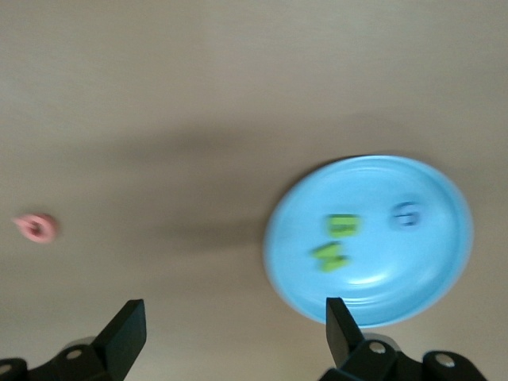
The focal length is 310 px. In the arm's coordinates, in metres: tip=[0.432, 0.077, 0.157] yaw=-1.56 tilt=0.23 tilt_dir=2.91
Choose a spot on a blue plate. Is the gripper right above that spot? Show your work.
Blue plate: pixel (373, 232)
Going straight down, the gripper lands at: (251, 197)
Gap right in the image ≈ 0.127 m
Gap up in the image ≈ -0.036 m
Image right, in the arm's axes = (cos(yaw), sin(yaw)) = (cos(-1.56), sin(-1.56)) = (0.011, -1.000)
Image up, in the arm's axes = (-sin(yaw), cos(yaw)) = (1.000, 0.011)
Move = gap right * image right + gap up * image up = 0.127 * (0.011, -1.000) + (-0.036) * (1.000, 0.011) = (-0.035, -0.127) m
Goal = tip + move = (0.432, 0.077) + (-0.035, -0.127) = (0.397, -0.050) m
Length of the move = sqrt((-0.035)^2 + (-0.127)^2) = 0.132 m
Lined up (within 0.02 m)? 0.132 >= 0.02, so no
